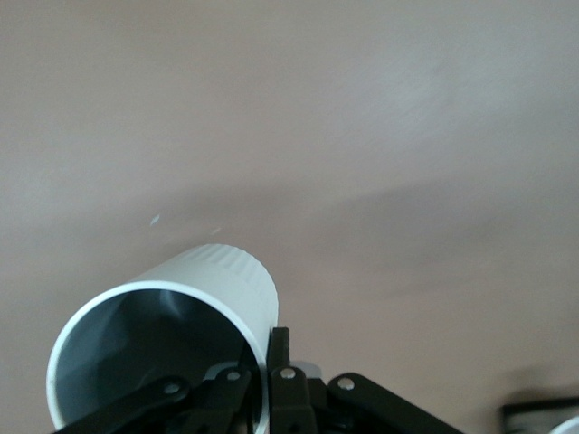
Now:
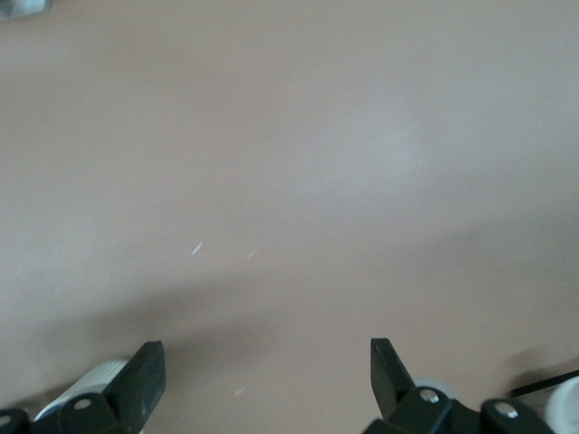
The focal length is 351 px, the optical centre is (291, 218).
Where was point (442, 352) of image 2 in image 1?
[427, 357]
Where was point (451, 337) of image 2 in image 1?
[441, 343]
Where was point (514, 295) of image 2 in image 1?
[527, 304]
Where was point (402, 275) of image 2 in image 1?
[390, 269]
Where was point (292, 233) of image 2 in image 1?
[260, 209]
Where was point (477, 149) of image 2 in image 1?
[512, 119]
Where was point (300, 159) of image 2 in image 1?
[275, 118]
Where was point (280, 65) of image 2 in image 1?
out of view
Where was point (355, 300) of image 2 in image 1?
[331, 292]
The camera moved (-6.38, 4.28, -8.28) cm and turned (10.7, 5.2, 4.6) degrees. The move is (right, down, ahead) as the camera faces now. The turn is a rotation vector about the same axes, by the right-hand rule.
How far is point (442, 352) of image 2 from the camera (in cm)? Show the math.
In image 1: (427, 357)
Lens distortion: small
With the camera's turn undone = (427, 357) rotated by (-10.7, -5.2, -4.6) degrees = (416, 422)
Shift in y = 422 − 352 = 70 px
Pixels from centre = 422 − 218 = 204 px
Depth = (focal length × move down − pixels from centre × move ahead) ÷ shift = (351 × 4.28 − 204 × (-8.28)) ÷ 70 = (1502.28 − (-1689.12)) ÷ 70 = 3191.4 ÷ 70 = 45.6 cm
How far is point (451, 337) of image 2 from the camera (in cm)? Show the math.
In image 1: (441, 343)
Lens distortion: small
With the camera's turn undone = (441, 343) rotated by (-10.7, -5.2, -4.6) degrees = (428, 404)
Shift in y = 404 − 337 = 67 px
Pixels from centre = 404 − 218 = 186 px
Depth = (focal length × move down − pixels from centre × move ahead) ÷ shift = (351 × 4.28 − 186 × (-8.28)) ÷ 67 = (1502.28 − (-1540.08)) ÷ 67 = 3042.36 ÷ 67 = 45.4 cm
